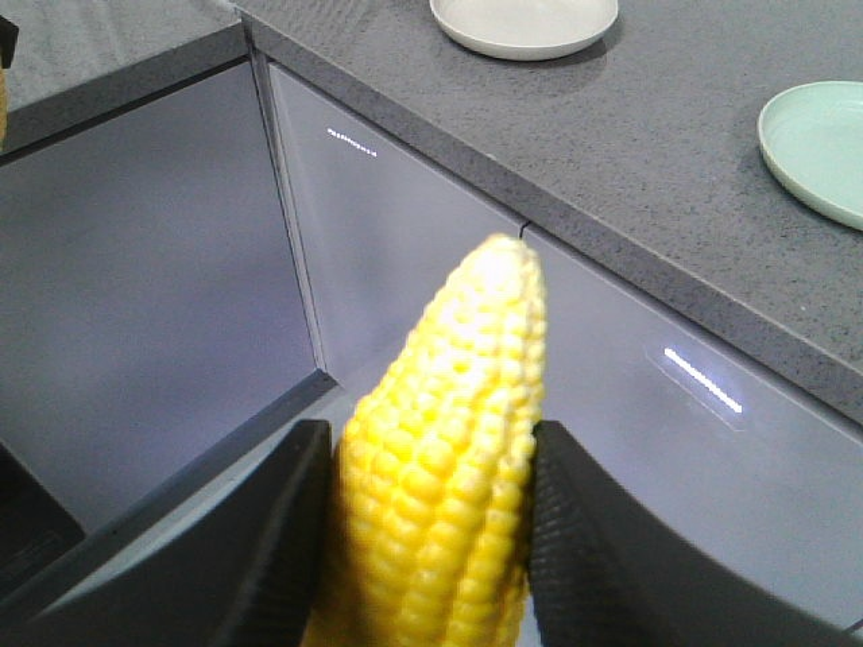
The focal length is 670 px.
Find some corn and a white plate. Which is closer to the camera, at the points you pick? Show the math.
Corn: pixel (429, 512), depth ≈ 10.1 cm
White plate: pixel (517, 30), depth ≈ 75.4 cm
Comparison: 10.1 < 75.4
Answer: corn
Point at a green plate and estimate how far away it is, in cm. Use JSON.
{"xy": [811, 124], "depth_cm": 61.6}
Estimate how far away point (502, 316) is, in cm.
10.9
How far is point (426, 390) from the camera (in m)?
0.107
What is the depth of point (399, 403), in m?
0.108
